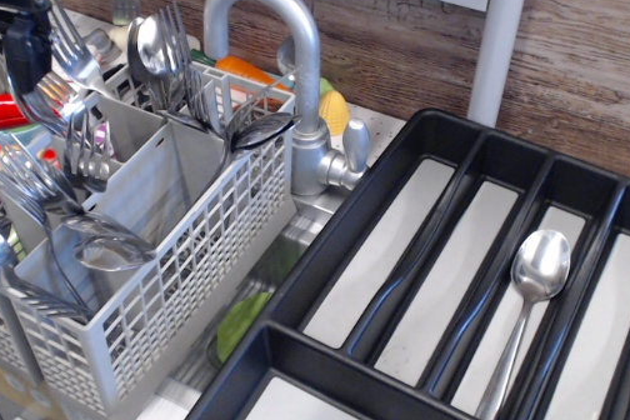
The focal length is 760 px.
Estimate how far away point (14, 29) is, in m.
0.432
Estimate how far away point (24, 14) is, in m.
0.436
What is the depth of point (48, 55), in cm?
46.9
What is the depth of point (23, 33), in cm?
43.3
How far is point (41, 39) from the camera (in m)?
0.438
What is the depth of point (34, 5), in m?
0.424
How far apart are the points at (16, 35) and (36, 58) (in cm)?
3.7
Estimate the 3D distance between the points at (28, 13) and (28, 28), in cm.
0.9
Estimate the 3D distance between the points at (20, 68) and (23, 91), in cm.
2.2
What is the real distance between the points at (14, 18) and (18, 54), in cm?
2.1
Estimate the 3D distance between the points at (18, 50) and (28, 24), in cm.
1.6
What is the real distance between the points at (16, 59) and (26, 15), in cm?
2.7
